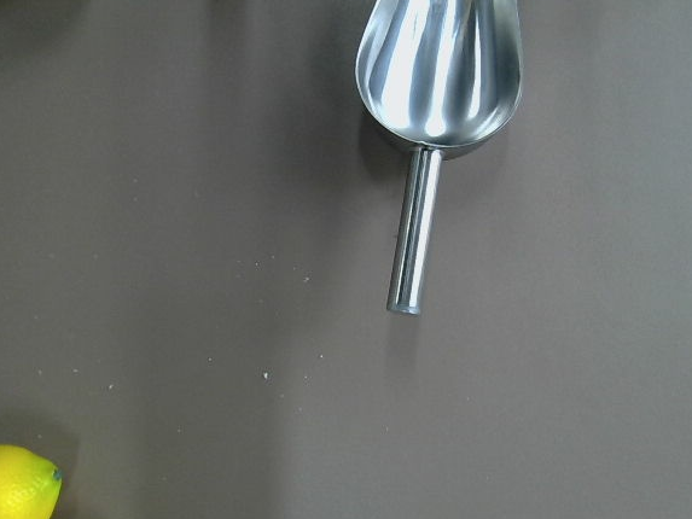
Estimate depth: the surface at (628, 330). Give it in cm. Close to 35.7 cm.
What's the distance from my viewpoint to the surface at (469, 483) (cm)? 35.2 cm, roughly.
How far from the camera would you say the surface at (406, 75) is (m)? It's 0.343 m away.
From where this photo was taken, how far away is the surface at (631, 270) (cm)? Roughly 35.9 cm.
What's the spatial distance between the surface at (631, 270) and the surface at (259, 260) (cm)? They're about 24.2 cm apart.
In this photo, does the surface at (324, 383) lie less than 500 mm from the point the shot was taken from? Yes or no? Yes
